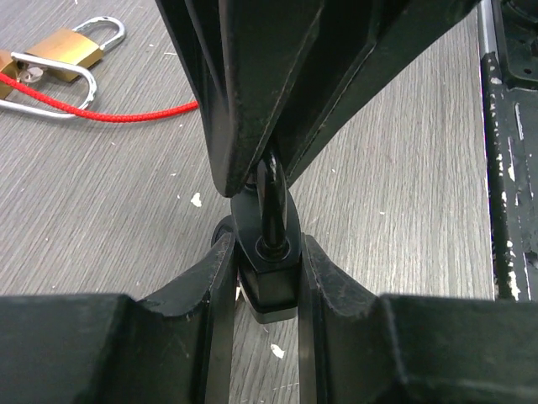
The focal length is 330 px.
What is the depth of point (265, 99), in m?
0.064
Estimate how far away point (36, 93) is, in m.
0.239
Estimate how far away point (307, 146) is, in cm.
8.8
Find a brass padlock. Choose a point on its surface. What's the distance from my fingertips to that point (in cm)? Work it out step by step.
Where the fingertips would meet: pixel (264, 240), depth ≈ 14.9 cm
Brass padlock: pixel (65, 46), depth ≈ 26.8 cm
Ahead = object depth - fingertip depth = 26.8 - 14.9 = 11.9 cm
Right of the fingertips ≈ -16.5 cm
Down from the fingertips ≈ -14.5 cm
Total distance = sqrt(ahead^2 + right^2 + down^2) = sqrt(11.9^2 + (-16.5)^2 + (-14.5)^2) = 25.0 cm
